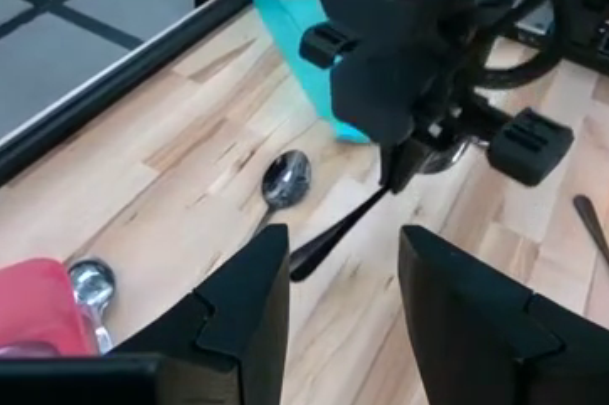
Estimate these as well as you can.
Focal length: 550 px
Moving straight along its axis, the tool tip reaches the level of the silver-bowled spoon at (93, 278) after 9.4 in.
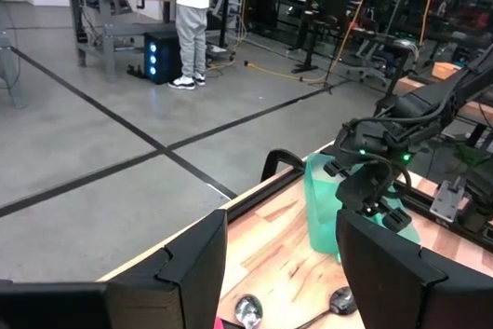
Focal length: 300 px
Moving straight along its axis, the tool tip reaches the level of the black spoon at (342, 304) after 10.1 in.
